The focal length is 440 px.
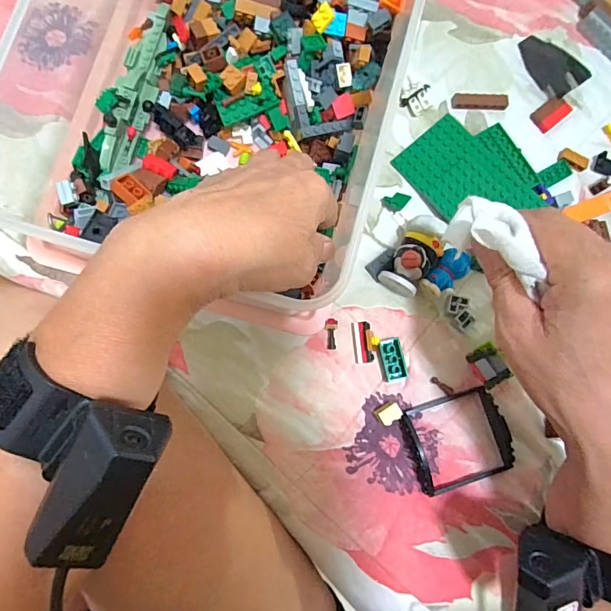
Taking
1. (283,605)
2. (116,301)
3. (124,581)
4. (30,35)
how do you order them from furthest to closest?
(30,35) > (283,605) > (124,581) > (116,301)

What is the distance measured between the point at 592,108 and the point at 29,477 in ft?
1.616

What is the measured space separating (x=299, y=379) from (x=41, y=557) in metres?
0.199

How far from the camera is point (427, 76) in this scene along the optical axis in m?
0.386

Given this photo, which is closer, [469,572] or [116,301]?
[116,301]

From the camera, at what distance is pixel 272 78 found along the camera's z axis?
1.114ft

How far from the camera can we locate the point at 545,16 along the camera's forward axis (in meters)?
0.402

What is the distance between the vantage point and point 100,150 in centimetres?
33.3

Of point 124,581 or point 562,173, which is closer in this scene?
point 124,581

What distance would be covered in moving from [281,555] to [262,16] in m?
0.405

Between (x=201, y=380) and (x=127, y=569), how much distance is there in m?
0.127

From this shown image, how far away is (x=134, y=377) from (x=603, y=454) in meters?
0.228

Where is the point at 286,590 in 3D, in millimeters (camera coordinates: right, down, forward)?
(-14, 206, 321)

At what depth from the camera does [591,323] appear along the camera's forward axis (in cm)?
21.0

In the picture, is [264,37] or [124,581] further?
[264,37]

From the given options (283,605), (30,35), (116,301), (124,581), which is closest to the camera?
(116,301)

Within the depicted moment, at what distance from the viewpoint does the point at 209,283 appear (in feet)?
0.627

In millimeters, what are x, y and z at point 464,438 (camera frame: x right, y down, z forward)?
(121, 102, 339)

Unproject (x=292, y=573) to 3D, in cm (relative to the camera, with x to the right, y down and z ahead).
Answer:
(-0.9, 19.7, 32.7)

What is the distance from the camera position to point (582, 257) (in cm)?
21.2

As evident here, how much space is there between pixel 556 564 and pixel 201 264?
0.793ft

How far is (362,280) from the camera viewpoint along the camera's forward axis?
0.359 metres

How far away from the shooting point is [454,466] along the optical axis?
337 mm
